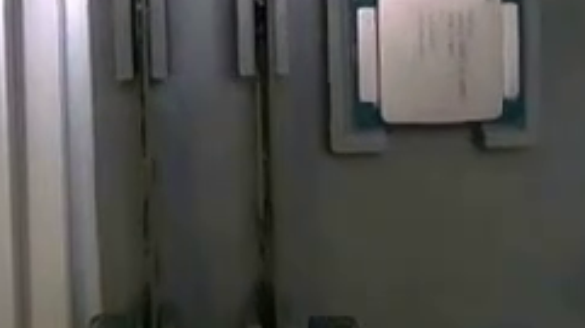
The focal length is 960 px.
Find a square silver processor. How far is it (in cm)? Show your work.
Location: (440, 30)
Edges: (379, 53), (503, 53)
Size in the image = 503 - 379 = 124 px
Physical size ~ 3.8 cm
Distance from the camera = focal length * physical size / size in the image = 960 * 3.8 / 124 = 29.4 cm
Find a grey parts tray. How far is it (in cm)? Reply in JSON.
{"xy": [452, 236], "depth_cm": 30.4}
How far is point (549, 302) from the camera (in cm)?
30.5
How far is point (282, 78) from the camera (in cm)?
30.1
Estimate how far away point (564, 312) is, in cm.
30.5
